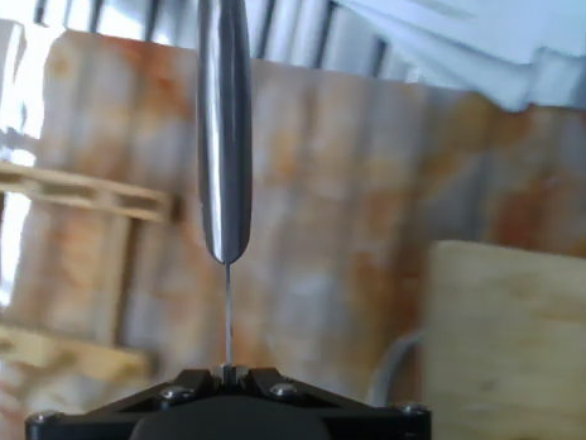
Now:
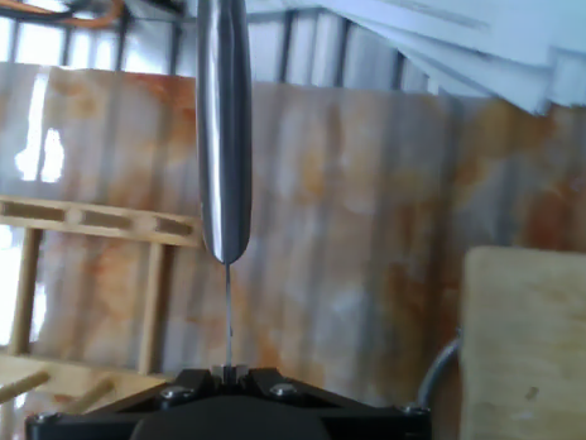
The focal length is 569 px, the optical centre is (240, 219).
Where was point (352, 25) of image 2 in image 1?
[338, 7]
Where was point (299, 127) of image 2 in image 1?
[276, 106]
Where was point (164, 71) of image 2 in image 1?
[141, 36]
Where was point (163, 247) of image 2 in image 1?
[130, 220]
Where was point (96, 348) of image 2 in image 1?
[58, 317]
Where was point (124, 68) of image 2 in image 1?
[99, 30]
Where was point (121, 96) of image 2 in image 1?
[95, 60]
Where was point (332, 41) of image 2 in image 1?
[315, 20]
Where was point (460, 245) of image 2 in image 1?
[426, 237]
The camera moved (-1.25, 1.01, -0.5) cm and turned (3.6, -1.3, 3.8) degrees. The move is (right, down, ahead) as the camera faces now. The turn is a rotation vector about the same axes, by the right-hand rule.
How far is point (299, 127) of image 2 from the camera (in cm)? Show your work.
Same point in image 1: (276, 106)
Lens distortion: small
With the camera's turn undone = (276, 106) rotated by (-3.6, 1.3, -3.8) degrees = (282, 140)
Disparity in x = 282 - 299 = -17 px
Pixels from centre = 282 - 240 = 42 px
Depth = (focal length * move right - pixels from centre * move ahead) / disparity = (569 * (-1.25) - 42 * (-0.5)) / (-17) = (-711.25 - (-21)) / (-17) = -690.25 / (-17) = 40.6 cm
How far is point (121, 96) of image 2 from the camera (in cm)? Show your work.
Same point in image 1: (95, 60)
Lens distortion: small
With the camera's turn undone = (95, 60) rotated by (-3.6, 1.3, -3.8) degrees = (102, 108)
Disparity in x = 102 - 121 = -19 px
Pixels from centre = 102 - 240 = -138 px
Depth = (focal length * move right - pixels from centre * move ahead) / disparity = (569 * (-1.25) - (-138) * (-0.5)) / (-19) = (-711.25 - 69) / (-19) = -780.25 / (-19) = 41.1 cm
